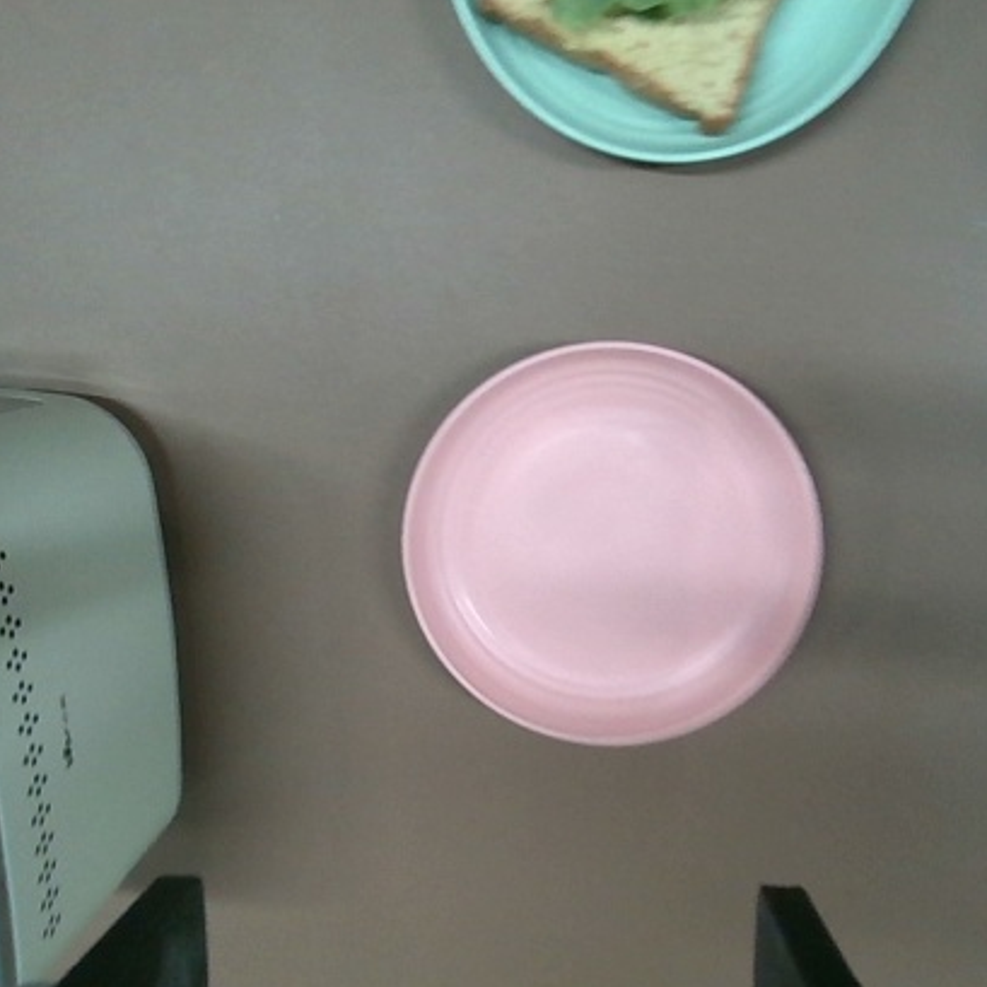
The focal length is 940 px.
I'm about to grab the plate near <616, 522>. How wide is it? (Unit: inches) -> 8.0 inches
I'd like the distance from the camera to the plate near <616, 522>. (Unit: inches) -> 18.3 inches
